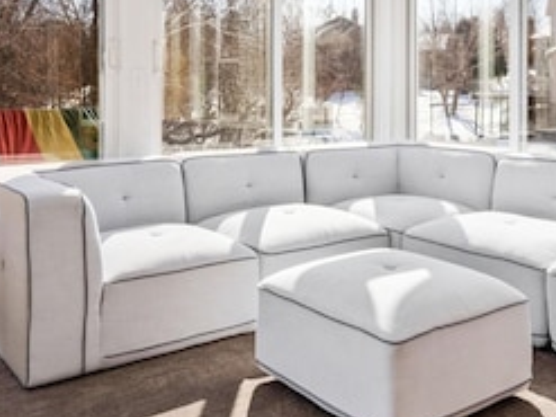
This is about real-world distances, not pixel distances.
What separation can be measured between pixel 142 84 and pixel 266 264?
1.36 m

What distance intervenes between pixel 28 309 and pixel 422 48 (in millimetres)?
3458

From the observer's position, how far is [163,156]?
4034 mm

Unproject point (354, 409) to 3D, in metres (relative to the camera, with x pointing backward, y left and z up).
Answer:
(-2.41, -0.25, -0.63)

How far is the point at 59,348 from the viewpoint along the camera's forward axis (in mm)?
2831

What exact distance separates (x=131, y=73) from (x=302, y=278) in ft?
6.15

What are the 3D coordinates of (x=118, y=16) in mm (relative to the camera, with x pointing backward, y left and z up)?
(-3906, 898, 1079)

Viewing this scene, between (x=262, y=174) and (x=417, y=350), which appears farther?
(x=262, y=174)

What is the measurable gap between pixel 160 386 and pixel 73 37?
1.99 metres

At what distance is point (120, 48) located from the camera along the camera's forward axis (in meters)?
3.94

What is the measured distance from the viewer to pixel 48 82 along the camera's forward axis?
3.79 m

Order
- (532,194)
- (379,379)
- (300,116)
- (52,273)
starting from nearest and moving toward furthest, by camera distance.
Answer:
(379,379), (52,273), (532,194), (300,116)

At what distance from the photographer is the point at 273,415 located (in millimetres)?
2587

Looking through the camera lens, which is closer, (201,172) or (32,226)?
(32,226)

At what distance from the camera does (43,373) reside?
281cm

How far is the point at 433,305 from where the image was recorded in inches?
95.4

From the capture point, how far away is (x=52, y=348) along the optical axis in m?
2.82

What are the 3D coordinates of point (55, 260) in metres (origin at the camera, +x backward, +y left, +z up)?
(-2.76, 0.84, -0.18)

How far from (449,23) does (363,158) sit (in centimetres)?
122

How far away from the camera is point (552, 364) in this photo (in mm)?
3018

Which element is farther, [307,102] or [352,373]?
[307,102]

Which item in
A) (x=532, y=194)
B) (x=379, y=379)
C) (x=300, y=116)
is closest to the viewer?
(x=379, y=379)

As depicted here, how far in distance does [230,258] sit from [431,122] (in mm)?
2423
